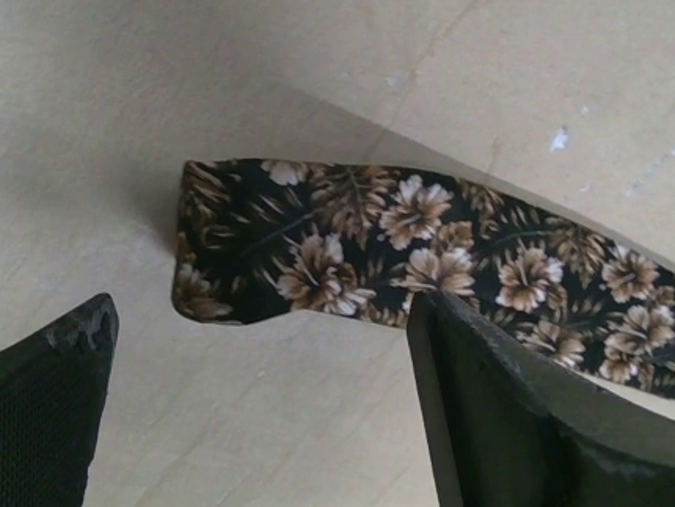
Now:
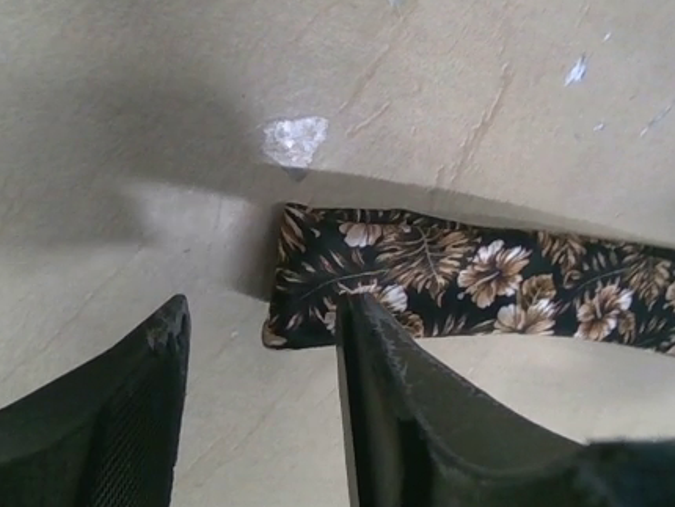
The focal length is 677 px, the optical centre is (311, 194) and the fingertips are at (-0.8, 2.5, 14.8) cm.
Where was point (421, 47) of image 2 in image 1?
[418, 122]
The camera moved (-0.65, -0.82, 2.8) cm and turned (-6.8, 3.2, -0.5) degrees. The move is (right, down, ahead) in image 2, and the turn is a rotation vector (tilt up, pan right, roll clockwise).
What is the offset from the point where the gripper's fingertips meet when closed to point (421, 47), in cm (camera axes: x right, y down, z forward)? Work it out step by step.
In image 1: (418, 122)
Lens distortion: small
Corrected for the turn = (418, 122) rotated by (6.8, -3.2, 0.5) degrees = (382, 41)
Parallax in x = 382 - 421 = -39 px
Pixels from centre = 382 - 311 = 71 px
Depth = (focal length * move right - pixels from centre * move ahead) / parallax = (677 * (-0.65) - 71 * 2.8) / (-39) = (-440.05 - 198.8) / (-39) = -638.85 / (-39) = 16.4 cm
Right of the camera = (x - centre x) * depth / focal length = (421 - 311) * 16.4 / 677 = 2.7 cm
Down from the camera = (y - centre y) * depth / focal length = (47 - 194) * 16.4 / 677 = -3.6 cm
Offset = (right, down, depth) - fingertips = (2.7, -3.6, 16.4) - (-0.8, 2.5, 14.8) = (3.5, -6.1, 1.6) cm
Between the fingers? no
